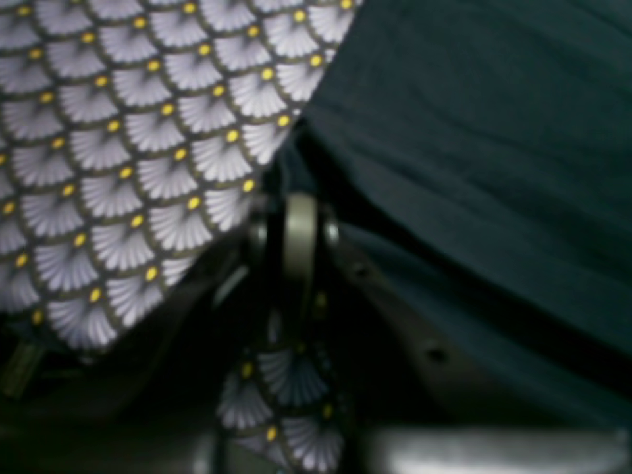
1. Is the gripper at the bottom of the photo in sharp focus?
No, it's blurry
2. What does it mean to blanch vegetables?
Boil briefly, then cool in ice water
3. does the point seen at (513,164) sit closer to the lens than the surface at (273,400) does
no
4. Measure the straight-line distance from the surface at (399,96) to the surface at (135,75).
14.1 centimeters
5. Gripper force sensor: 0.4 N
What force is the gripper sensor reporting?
The gripper force sensor reports 0.4 N.
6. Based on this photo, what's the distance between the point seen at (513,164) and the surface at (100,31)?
23.1 centimeters
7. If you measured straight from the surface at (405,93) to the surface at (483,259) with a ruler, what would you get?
9.4 centimeters
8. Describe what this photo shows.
A dark gripper reaches in from the bottom of the view towards some cloth. Plain dark fabric fills the right side, and beside it on the left is material with a repeating pale fan pattern and yellow dots.
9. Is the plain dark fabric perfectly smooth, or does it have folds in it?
It has folds
